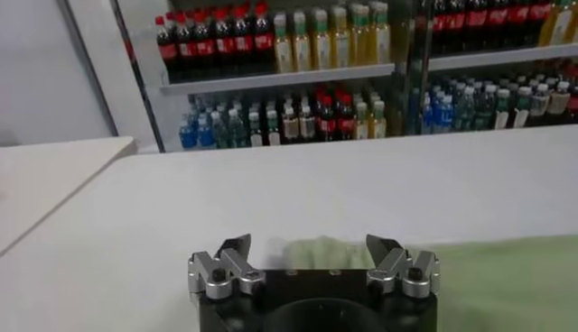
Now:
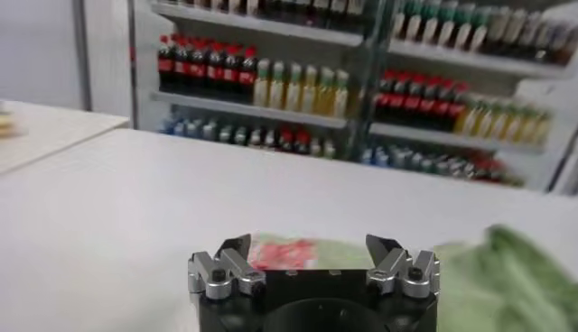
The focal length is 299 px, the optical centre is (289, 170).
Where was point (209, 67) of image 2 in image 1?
[218, 40]
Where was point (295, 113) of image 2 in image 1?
[330, 70]
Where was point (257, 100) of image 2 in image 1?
[282, 65]
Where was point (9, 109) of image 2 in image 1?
out of view
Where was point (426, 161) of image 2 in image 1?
[503, 90]
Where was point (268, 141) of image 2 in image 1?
[304, 110]
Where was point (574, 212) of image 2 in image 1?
out of view
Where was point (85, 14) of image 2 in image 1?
[75, 17]
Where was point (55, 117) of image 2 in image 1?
[40, 161]
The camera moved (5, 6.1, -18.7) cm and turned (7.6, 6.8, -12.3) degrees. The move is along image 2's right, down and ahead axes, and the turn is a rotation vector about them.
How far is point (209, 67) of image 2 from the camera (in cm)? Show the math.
Match in image 1: (218, 40)
Lens distortion: small
Without the rotation = (218, 40) rotated by (-7.6, -6.8, 12.3) degrees = (209, 66)
Disparity in y = 66 - 67 = -1 px, too small to triangulate
Depth by eye ≈ 126.1 cm
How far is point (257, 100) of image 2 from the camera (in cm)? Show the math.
Match in image 1: (282, 65)
Lens distortion: small
Without the rotation = (282, 65) rotated by (-7.6, -6.8, 12.3) degrees = (265, 104)
Disparity in x = 265 - 257 = 8 px, too small to triangulate
Depth by eye ≈ 131.2 cm
